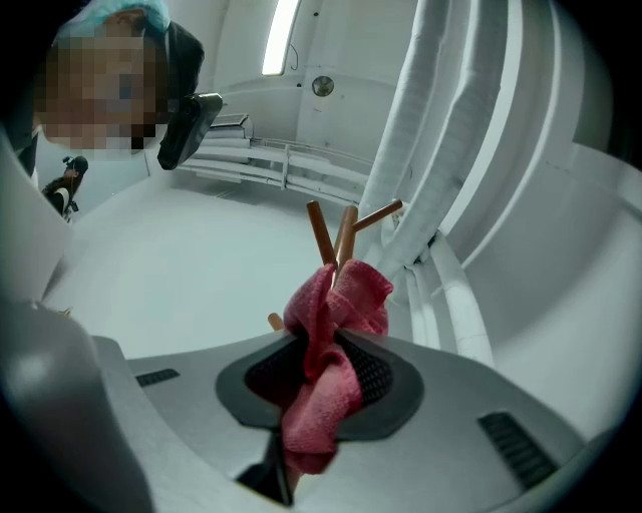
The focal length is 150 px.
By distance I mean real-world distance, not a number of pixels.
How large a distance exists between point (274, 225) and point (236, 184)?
1.10m

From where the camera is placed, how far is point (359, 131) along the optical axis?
125.3cm

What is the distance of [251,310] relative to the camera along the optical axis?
0.68m

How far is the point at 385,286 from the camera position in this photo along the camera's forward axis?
0.13 m

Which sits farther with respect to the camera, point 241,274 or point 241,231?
point 241,231

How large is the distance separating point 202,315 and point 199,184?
6.292 ft

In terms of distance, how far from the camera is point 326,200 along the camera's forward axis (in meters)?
1.74

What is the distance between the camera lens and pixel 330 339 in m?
0.10

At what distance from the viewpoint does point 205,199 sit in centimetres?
132.0

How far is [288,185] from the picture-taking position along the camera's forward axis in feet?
4.03

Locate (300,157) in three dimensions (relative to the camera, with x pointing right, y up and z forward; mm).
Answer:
(-183, 794, 1088)

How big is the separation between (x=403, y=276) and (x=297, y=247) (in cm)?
71.3

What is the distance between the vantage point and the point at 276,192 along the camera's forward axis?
1690mm

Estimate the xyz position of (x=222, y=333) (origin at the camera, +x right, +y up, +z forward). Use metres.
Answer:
(-0.452, -0.347, 0.561)

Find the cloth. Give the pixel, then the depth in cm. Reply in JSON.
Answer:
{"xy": [326, 352], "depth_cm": 9.6}

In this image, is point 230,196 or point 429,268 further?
point 230,196

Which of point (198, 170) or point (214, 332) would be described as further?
point (198, 170)

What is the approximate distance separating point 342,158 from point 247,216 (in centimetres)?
104.5
